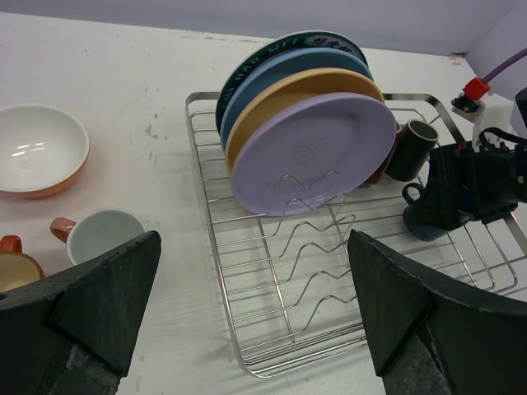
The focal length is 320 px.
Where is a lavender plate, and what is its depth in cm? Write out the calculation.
Pixel: (321, 147)
Endpoints: (233, 191), (391, 114)
Apparent size = sqrt((391 - 233)^2 + (191 - 114)^2) = 176 px
Actual size ≈ 18.6 cm
Distance from the camera = focal length * actual size / apparent size = 320 * 18.6 / 176 = 33.8 cm
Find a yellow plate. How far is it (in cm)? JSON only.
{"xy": [302, 85], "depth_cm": 30.7}
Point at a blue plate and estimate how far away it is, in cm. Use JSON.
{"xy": [291, 62], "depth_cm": 31.4}
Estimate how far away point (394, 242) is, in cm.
48.9
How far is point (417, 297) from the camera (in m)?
0.086
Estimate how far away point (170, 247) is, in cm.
39.0
